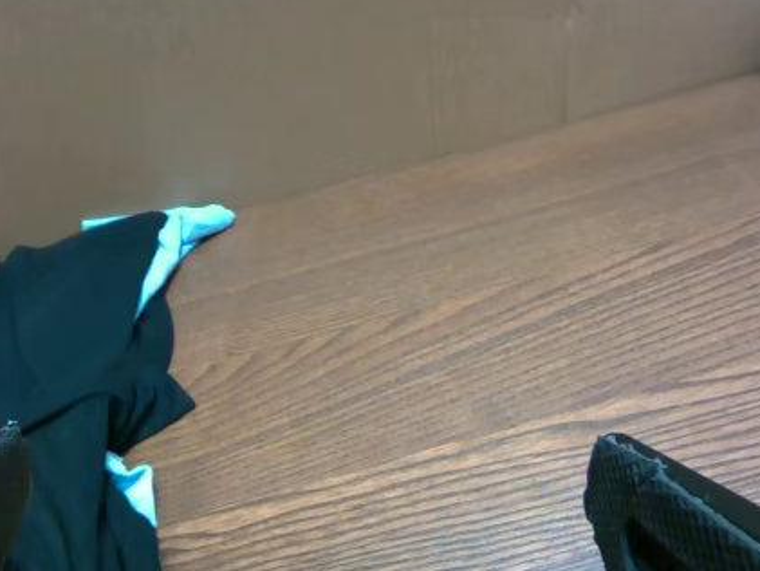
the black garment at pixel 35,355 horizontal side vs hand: Left
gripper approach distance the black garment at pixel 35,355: 0.27 m
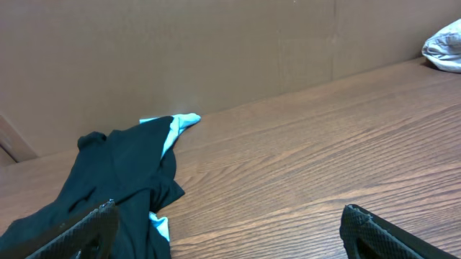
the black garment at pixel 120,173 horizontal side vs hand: Left
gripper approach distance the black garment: 0.27 m
